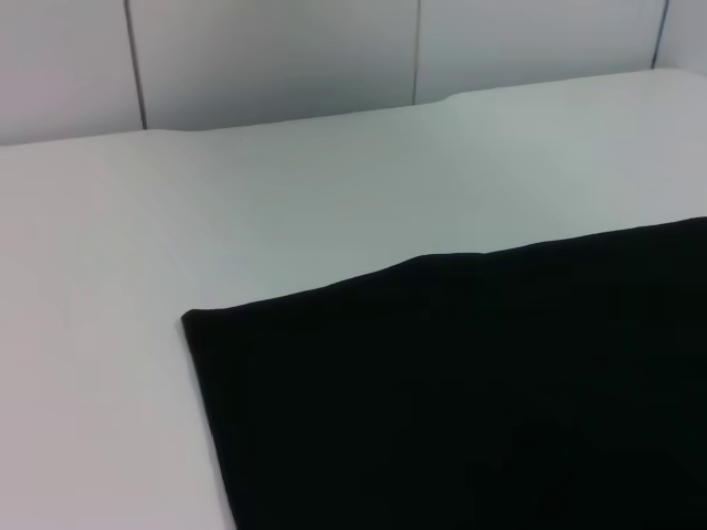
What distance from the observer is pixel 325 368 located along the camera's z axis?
1.328 feet

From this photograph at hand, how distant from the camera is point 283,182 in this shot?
25.34 inches

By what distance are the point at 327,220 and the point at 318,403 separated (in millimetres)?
230

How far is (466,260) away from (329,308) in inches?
4.84

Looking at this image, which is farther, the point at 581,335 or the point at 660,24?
the point at 660,24

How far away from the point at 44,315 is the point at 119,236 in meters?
0.111

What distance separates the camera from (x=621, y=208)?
602 mm

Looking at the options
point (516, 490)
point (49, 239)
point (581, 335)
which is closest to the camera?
point (516, 490)

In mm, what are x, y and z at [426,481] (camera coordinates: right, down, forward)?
(40, 105, 332)

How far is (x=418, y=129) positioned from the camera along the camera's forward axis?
2.544ft

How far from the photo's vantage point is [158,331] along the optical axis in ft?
1.433

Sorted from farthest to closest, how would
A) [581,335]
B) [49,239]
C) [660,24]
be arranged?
1. [660,24]
2. [49,239]
3. [581,335]

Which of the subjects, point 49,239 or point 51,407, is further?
point 49,239

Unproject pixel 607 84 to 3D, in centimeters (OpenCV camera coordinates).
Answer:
(36.0, -25.5, 93.5)

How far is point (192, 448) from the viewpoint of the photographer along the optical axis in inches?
13.82

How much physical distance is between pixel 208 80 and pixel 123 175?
18.3cm

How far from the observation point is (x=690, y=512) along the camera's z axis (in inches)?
12.58

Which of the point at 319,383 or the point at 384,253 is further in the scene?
the point at 384,253

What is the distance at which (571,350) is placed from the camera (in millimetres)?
424

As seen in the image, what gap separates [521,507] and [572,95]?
701 mm

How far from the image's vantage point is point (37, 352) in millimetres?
418

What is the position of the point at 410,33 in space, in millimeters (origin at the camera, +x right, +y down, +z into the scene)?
(81, -295, 847)

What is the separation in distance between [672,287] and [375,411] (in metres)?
0.254
